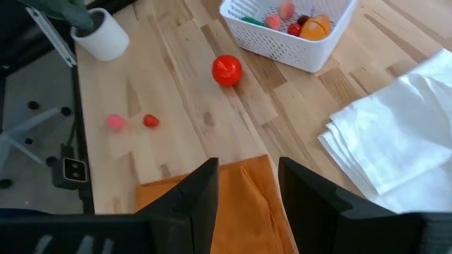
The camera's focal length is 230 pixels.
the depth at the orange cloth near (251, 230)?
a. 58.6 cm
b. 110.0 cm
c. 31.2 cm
c. 31.2 cm

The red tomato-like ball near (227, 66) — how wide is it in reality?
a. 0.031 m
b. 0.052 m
b. 0.052 m

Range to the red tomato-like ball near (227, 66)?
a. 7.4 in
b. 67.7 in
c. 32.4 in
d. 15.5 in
d. 15.5 in

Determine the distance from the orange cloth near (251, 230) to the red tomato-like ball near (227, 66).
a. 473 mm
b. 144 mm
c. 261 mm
c. 261 mm

